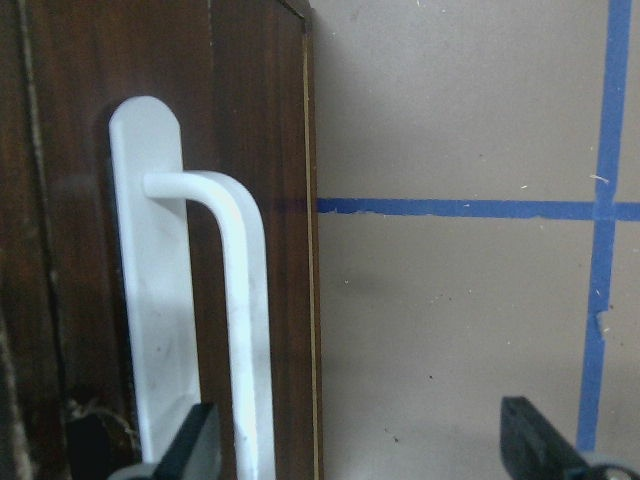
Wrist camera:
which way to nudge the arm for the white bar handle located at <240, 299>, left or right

left

